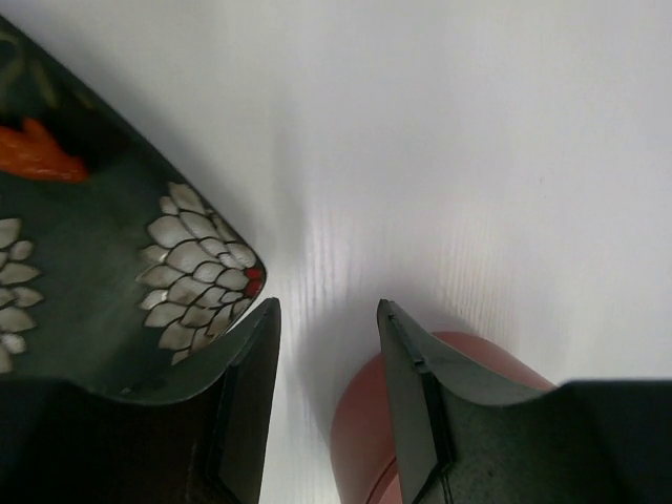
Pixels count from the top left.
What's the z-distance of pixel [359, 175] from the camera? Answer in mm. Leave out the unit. 241
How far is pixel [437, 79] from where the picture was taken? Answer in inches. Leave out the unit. 9.4
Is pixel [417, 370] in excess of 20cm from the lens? nope
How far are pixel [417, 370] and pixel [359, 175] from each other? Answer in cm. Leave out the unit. 17.1
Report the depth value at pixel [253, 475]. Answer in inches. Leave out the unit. 4.0
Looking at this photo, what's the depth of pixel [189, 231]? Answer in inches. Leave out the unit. 8.5
